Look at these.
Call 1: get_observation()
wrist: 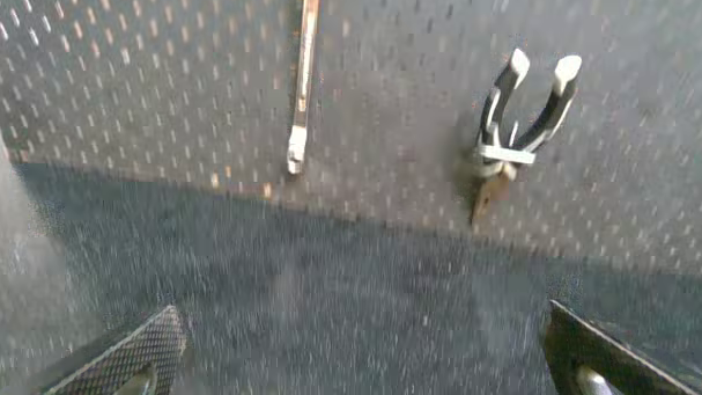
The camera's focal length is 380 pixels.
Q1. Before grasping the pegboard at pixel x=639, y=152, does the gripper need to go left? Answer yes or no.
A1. No.

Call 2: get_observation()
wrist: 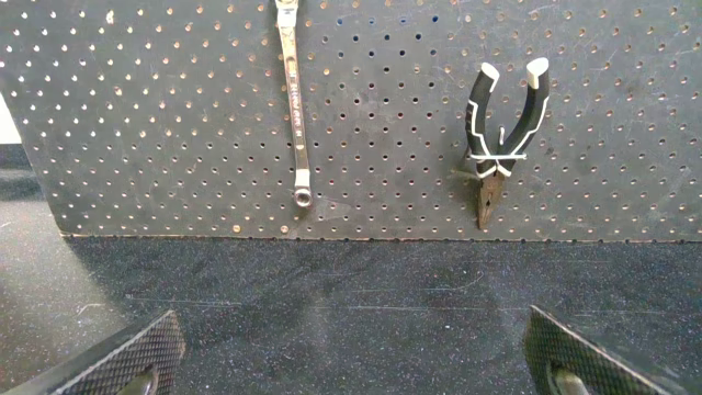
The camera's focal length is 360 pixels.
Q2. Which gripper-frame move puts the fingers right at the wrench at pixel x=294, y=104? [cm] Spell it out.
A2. Left: six centimetres, up: one centimetre, forward: twenty-five centimetres.

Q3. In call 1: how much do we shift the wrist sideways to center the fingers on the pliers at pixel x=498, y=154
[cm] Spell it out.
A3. Right: ten centimetres.

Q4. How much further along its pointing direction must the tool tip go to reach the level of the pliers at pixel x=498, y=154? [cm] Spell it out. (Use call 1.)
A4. Twenty-two centimetres.

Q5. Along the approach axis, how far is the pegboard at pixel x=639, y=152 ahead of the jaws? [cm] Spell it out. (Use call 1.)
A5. Twenty-five centimetres.

